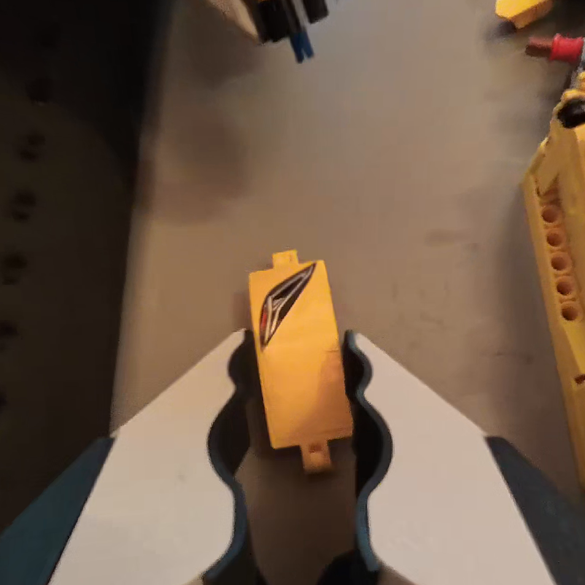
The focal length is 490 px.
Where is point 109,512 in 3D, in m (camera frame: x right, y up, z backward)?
(-0.029, -0.035, -0.074)

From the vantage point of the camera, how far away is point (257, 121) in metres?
0.193

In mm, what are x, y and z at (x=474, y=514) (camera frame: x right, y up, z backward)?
(29, -35, -72)

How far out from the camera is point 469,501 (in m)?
0.074

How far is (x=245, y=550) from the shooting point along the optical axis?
0.223 ft

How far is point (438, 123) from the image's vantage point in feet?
0.604

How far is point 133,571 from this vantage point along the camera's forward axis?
0.209 ft

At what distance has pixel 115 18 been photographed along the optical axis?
20.1 cm

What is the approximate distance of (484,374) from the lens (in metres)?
0.147

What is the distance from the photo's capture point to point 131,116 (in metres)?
0.193

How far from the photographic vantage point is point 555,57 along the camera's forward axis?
16.9cm

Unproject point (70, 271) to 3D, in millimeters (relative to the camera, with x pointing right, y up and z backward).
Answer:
(-68, 4, -159)
